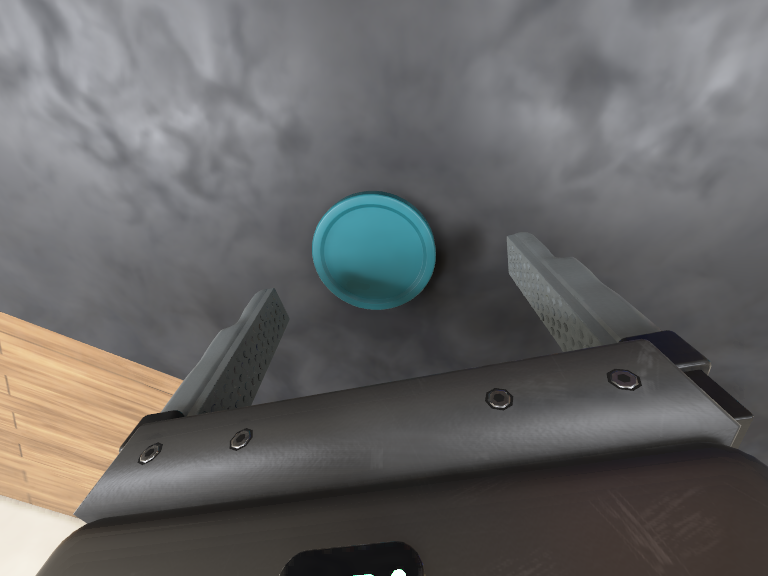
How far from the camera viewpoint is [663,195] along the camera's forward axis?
15.9 centimetres

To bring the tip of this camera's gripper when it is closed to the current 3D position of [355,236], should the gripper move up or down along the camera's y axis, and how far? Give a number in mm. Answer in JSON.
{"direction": "up", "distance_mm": 25}

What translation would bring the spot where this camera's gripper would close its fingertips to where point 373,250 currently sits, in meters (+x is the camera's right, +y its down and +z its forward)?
(-0.009, -0.017, 0.026)

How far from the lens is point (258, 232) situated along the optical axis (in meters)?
0.19

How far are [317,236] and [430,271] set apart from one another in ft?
0.22

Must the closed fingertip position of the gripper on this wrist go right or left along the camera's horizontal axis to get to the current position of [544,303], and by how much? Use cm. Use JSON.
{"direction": "right", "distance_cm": 5.3}

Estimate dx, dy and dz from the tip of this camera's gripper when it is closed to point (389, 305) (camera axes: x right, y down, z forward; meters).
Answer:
(0.001, 0.014, 0.040)

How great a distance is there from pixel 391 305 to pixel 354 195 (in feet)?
0.22

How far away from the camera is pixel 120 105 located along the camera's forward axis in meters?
0.16

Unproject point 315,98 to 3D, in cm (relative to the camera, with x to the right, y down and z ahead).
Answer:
(-3.3, -9.0, 15.1)

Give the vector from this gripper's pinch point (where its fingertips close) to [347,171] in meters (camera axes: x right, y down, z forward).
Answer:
(-0.022, -0.057, 0.014)

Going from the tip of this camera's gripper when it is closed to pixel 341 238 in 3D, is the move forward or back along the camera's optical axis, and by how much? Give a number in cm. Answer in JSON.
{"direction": "forward", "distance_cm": 2.4}

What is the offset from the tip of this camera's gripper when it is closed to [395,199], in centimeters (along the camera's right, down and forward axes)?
(0.3, -4.2, 1.0)

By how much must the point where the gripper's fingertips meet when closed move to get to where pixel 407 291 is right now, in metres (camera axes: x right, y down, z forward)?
(0.011, 0.006, 0.036)

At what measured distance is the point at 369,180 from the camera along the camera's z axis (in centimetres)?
16.7

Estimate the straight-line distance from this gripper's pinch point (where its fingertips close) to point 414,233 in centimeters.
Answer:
3.5

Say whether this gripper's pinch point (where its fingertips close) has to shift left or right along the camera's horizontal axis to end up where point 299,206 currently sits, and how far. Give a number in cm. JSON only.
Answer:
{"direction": "left", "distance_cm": 5.0}

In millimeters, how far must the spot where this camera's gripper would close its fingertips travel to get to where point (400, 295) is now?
39

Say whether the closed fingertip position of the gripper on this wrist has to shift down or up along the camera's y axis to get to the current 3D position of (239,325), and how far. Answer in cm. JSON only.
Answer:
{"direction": "down", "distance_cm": 1.9}

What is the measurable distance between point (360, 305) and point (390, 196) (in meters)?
0.07
